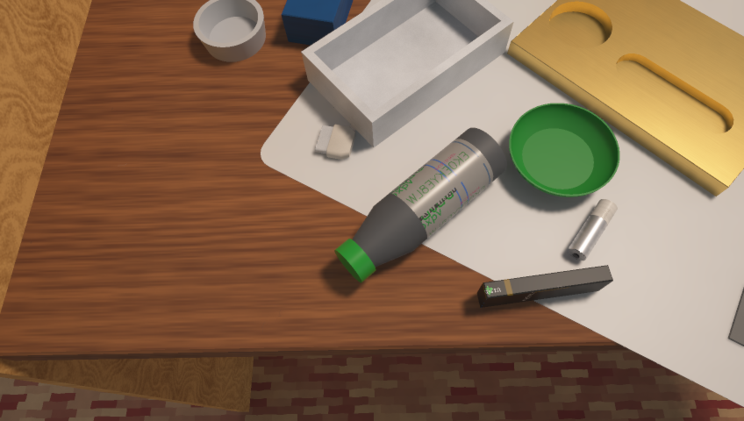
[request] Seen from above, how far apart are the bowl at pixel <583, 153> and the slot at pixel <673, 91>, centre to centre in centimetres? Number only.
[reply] 11.2
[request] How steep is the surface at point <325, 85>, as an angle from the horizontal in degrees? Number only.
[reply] 90
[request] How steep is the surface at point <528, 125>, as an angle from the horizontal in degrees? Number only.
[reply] 46
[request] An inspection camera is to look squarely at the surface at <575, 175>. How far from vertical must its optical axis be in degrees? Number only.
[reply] 0
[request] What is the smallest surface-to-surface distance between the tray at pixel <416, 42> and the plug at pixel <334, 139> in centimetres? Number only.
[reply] 0.4
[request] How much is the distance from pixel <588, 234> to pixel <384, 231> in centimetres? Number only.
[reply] 15.0
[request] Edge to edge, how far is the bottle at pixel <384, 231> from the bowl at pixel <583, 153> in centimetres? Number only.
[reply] 0.8
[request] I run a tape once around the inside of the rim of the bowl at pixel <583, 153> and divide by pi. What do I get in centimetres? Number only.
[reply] 8.1
